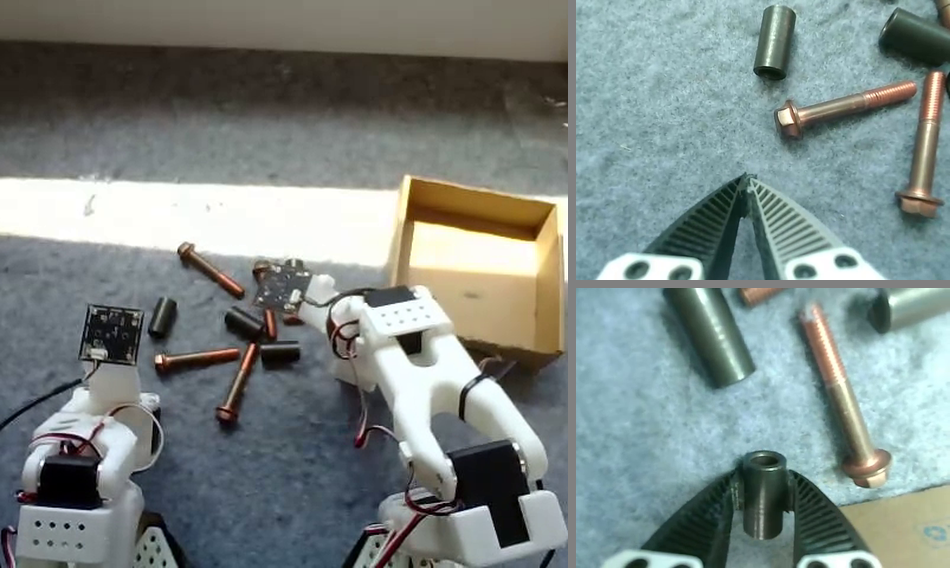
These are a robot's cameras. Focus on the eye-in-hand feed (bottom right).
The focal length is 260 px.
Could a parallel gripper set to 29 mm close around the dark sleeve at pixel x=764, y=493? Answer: yes
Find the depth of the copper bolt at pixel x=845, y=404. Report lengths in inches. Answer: around 3.9 in
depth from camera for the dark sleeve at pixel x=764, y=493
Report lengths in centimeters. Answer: around 10.2 cm
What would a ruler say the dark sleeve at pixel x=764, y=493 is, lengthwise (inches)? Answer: around 1.4 in
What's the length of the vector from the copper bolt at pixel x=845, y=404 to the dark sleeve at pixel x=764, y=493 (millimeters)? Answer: around 45 mm
